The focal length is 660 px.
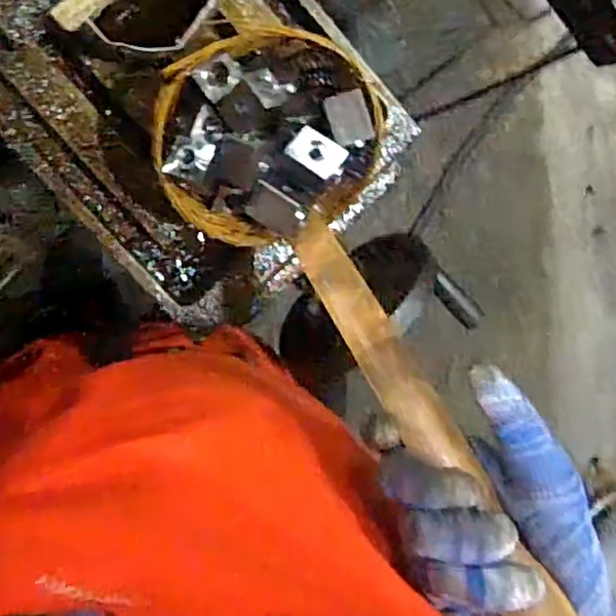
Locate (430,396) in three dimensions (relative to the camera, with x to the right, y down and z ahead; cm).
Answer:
(6.0, 4.1, 37.8)

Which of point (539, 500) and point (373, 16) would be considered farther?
point (373, 16)

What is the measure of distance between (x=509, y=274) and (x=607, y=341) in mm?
281

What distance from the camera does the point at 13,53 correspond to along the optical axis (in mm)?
399

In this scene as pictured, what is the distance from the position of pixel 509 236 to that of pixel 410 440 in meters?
1.355

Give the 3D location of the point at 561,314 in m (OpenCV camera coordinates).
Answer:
(0.587, -0.011, 1.740)

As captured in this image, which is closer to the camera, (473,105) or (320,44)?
(320,44)

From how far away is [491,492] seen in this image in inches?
14.02

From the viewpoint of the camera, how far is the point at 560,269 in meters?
1.705

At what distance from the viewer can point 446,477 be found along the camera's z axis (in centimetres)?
34.2

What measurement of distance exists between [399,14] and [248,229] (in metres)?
1.132

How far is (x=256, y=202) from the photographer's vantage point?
15.93 inches

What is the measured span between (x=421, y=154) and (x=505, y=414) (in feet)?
4.118

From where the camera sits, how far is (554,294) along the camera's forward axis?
171.9cm

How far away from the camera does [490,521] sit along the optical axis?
0.333 meters

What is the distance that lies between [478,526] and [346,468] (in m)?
0.084

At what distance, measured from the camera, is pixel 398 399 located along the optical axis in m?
0.376

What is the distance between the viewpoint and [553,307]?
68.08 inches

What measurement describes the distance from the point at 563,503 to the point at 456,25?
1.280 m

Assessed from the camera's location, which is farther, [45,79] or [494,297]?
[494,297]

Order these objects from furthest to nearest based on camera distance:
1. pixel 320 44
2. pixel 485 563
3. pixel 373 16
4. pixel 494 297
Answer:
pixel 494 297 > pixel 373 16 > pixel 320 44 > pixel 485 563

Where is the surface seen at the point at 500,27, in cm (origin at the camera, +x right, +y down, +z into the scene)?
(42.8, -63.3, 145.7)

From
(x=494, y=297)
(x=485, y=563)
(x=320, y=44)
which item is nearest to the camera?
(x=485, y=563)
